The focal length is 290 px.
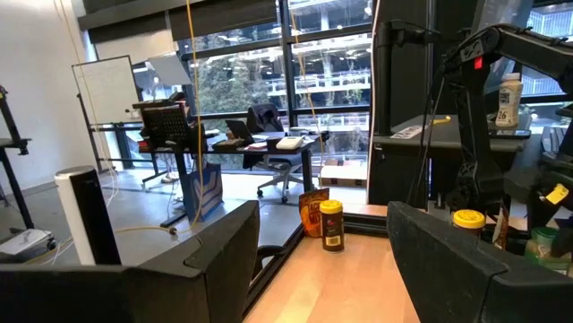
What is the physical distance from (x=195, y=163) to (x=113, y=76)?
171.8cm

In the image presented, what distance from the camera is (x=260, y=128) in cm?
309.0

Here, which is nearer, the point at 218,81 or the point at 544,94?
the point at 544,94

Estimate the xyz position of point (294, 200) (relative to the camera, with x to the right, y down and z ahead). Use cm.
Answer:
(5.3, 39.4, 318.0)

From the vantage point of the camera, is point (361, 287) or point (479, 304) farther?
point (361, 287)

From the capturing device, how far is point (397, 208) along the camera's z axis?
9.7cm

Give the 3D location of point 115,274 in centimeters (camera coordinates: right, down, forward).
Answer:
(-2.1, 1.4, 3.5)

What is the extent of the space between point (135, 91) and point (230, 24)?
138.5 cm

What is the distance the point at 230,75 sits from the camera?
3.636 metres

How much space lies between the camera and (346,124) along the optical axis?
3464mm

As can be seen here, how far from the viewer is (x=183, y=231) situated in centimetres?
270.1

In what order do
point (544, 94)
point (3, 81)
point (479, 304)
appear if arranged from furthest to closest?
point (3, 81), point (544, 94), point (479, 304)

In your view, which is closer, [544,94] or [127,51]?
[544,94]

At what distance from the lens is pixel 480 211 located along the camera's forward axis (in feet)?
1.907

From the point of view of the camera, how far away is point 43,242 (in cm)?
242.2

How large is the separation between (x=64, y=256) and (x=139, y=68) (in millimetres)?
2302

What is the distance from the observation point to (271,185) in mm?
3440

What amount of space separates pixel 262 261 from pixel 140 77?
3.755m

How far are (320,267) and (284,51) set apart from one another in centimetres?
321.1

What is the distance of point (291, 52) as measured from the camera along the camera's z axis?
11.140 feet

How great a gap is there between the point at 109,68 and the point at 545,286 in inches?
166.07

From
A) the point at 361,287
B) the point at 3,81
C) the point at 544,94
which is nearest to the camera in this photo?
the point at 361,287

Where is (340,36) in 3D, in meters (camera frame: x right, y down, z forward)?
(0.573, -1.425, 3.216)
